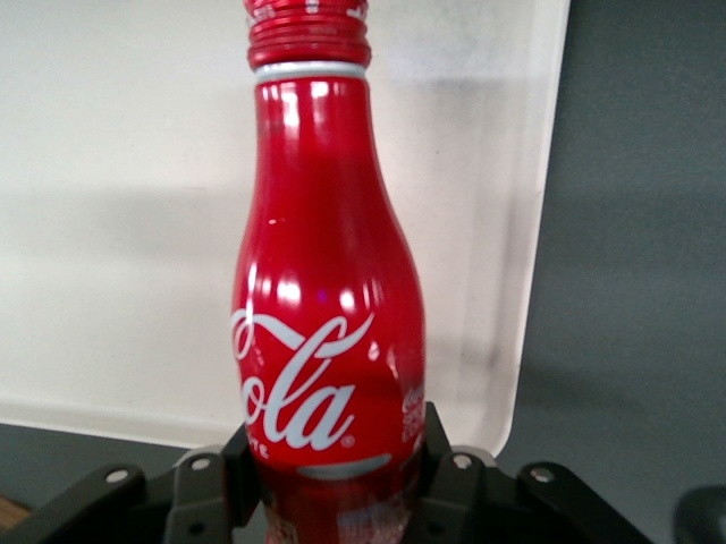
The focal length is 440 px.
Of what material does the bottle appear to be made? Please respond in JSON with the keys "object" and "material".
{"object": "bottle", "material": "metal"}
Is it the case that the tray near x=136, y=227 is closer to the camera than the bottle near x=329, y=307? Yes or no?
No.
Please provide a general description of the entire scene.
A glossy red bottle with white Coca-Cola lettering is positioned between the black jaws of a gripper. Behind it are a pale tray and a dark grey surface.
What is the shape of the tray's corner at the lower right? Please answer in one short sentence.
The corner of the tray is rounded.
